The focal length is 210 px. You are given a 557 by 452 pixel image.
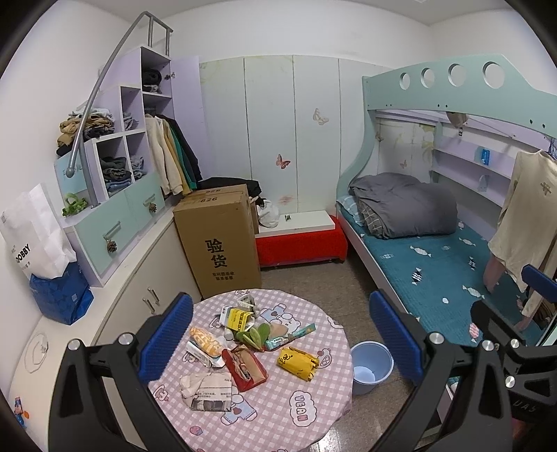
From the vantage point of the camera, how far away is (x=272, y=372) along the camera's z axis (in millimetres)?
455

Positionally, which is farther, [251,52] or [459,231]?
[459,231]

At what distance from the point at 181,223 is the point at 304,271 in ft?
3.677

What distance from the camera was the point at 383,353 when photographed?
0.871m

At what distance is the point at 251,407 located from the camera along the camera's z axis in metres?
0.370

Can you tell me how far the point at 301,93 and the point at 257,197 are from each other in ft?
3.183

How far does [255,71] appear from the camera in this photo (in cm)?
137.5

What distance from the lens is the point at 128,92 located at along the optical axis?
83.1 cm

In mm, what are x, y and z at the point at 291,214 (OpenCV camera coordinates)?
(101, -169, 1983)

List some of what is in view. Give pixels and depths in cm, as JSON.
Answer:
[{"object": "trash", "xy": [244, 344], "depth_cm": 48.3}]

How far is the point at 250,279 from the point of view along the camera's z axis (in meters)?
1.458

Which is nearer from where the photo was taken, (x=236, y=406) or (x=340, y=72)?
(x=236, y=406)

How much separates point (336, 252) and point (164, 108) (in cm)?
193.3

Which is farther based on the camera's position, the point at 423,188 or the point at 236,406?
the point at 423,188

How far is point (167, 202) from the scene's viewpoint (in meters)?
1.299

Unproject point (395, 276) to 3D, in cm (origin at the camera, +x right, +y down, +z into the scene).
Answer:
(66.6, 25.5, 109.1)

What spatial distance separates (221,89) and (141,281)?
153.6 centimetres

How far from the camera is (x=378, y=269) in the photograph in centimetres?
122.6
